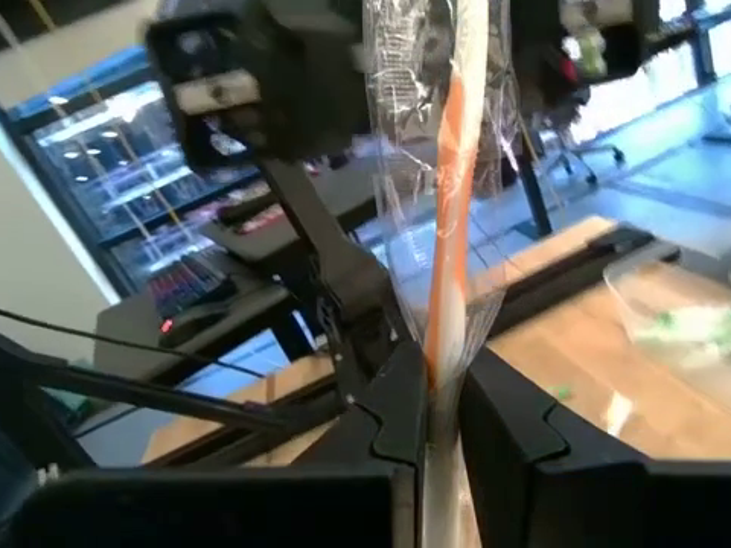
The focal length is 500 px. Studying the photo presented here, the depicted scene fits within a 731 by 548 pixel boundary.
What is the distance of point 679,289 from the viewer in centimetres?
51.8

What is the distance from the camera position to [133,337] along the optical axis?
955mm

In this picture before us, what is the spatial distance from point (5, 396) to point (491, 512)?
0.586 metres

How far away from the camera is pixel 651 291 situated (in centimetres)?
53.8

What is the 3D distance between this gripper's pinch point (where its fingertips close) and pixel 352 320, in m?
0.456

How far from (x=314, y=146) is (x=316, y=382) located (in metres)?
0.508

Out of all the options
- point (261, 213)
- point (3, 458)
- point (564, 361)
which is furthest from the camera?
point (3, 458)

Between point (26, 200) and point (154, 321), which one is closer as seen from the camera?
point (154, 321)

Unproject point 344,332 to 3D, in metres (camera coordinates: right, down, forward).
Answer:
(-0.023, 0.068, 0.577)

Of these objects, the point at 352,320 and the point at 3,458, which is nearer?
the point at 352,320

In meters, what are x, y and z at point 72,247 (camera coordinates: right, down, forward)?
(-1.882, -0.172, 3.274)

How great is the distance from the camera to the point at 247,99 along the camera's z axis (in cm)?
18.3

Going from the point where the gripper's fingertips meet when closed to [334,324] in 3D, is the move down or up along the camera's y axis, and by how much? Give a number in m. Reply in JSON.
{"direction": "down", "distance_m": 0.041}

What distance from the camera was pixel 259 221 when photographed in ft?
3.487

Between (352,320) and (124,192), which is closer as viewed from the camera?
(352,320)

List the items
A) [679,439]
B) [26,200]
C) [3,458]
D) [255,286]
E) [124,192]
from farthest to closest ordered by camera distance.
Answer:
[124,192] → [26,200] → [3,458] → [255,286] → [679,439]

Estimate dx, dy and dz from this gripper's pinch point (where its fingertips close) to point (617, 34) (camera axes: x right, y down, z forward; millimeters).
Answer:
(79, -110, 72)

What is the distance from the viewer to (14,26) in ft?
9.808

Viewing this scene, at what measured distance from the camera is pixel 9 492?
2428mm

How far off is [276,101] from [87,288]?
11.982ft

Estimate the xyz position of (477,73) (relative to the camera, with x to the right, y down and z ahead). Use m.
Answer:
(0.020, -0.036, 0.086)

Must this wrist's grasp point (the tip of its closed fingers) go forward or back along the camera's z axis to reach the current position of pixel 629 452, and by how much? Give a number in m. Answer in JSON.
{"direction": "back", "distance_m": 0.051}

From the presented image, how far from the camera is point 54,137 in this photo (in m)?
3.219

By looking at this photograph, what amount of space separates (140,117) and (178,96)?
3.515 meters

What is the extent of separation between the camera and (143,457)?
68.9 cm

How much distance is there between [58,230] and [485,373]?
3698 mm

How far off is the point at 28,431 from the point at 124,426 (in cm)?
250.9
